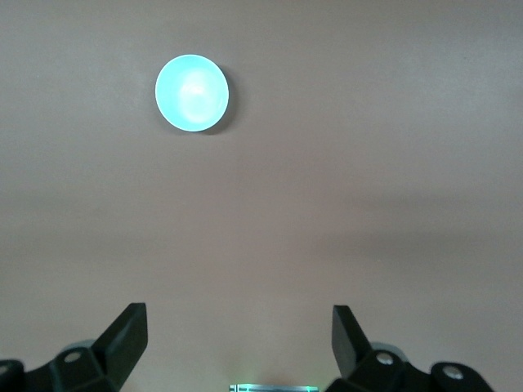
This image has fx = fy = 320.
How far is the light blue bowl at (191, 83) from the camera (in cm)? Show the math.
True span ≈ 12.1 cm
Edge pixels: (192, 55), (192, 131)
Span in pixels = 131 - 55 = 76 px
Depth = focal length × true span / span in pixels = 320 × 12.1 / 76 = 50.9 cm
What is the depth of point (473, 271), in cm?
61.5
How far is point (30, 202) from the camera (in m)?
0.61
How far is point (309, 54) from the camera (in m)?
0.53
